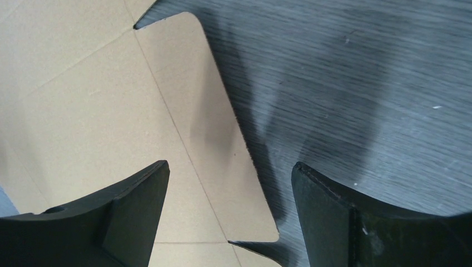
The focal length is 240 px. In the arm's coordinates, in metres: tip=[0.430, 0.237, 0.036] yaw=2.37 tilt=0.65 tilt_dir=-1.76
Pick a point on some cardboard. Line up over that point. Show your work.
Cardboard: at (115, 104)
Going straight down, the gripper lands at: (235, 158)
Gap right in the image ≈ -0.107 m
Gap up in the image ≈ 0.027 m
Image right, in the arm's axes = (cos(yaw), sin(yaw)) = (cos(2.37), sin(2.37)) = (-0.717, 0.697)
Image up, in the arm's axes = (-sin(yaw), cos(yaw)) = (-0.697, -0.717)
Move = gap right × image right + gap up × image up = -0.107 × (-0.717, 0.697) + 0.027 × (-0.697, -0.717) = (0.058, -0.094) m
New position = tip + move = (0.430, 0.237) + (0.058, -0.094) = (0.488, 0.143) m
Distance to move = √(0.058² + (-0.094)²) = 0.110 m
Lined up to begin with (within 0.02 m)? 0.110 ≥ 0.02, so no
